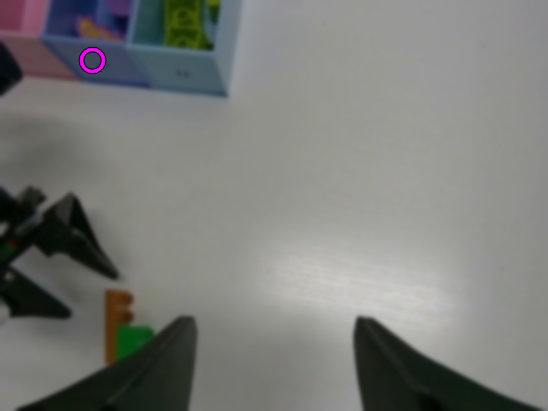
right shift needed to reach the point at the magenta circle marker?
No.
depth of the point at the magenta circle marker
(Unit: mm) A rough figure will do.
It's 393 millimeters away.
